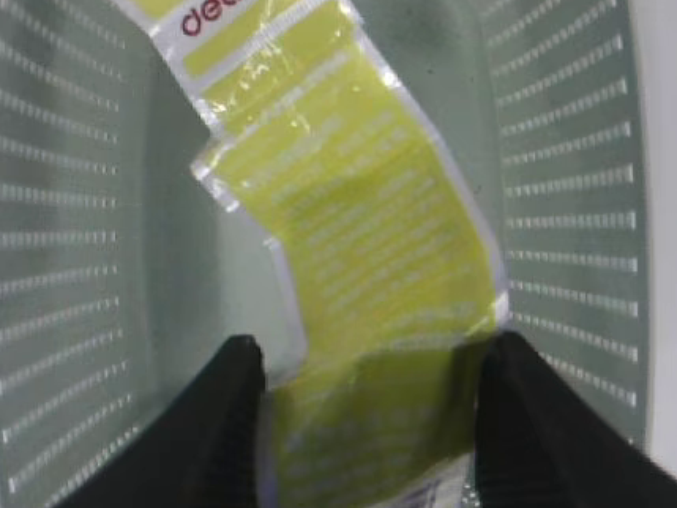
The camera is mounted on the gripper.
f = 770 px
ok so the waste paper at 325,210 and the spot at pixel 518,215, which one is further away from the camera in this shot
the spot at pixel 518,215

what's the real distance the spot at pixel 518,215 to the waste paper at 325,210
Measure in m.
~0.151 m

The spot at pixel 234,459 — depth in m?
~0.098 m

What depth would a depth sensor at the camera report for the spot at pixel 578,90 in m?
~0.215 m

